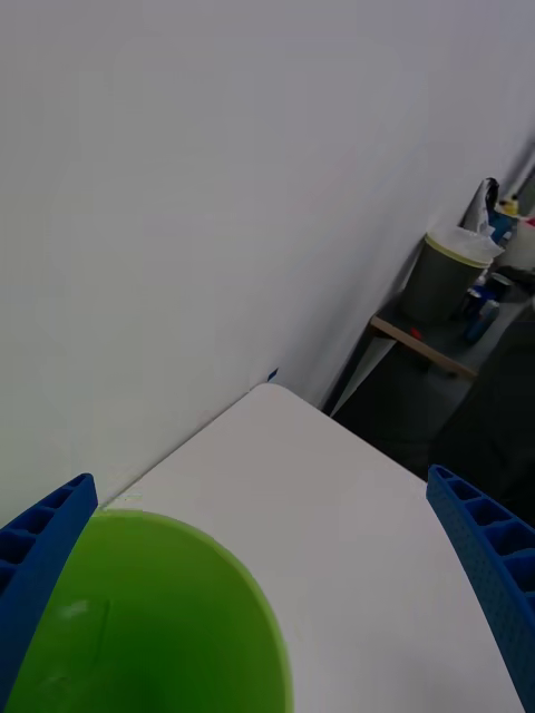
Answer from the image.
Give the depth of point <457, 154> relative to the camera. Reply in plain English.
In this image, the depth of point <457, 154> is roughly 997mm.
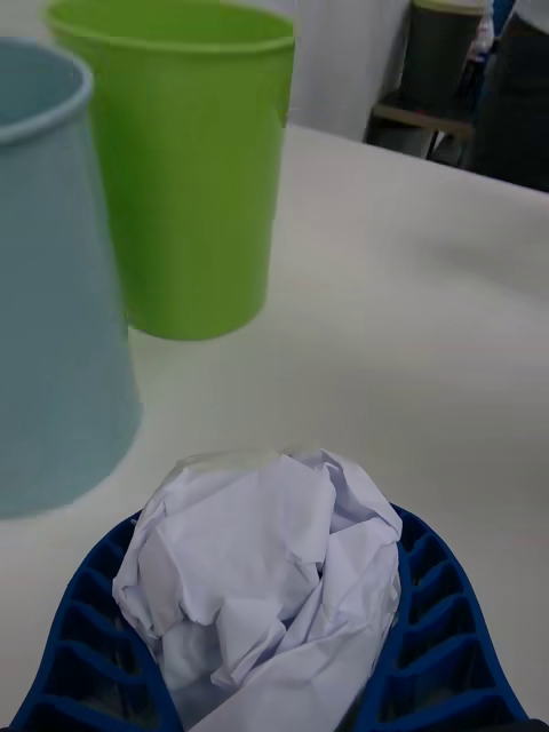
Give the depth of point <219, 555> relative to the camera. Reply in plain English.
In this image, the depth of point <219, 555> is roughly 89mm.
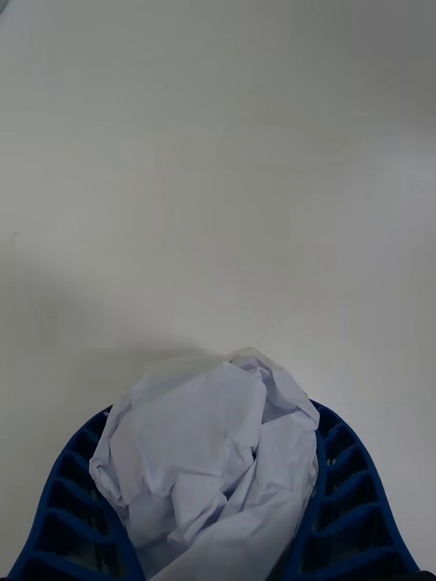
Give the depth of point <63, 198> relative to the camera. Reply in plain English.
In this image, the depth of point <63, 198> is roughly 177mm.
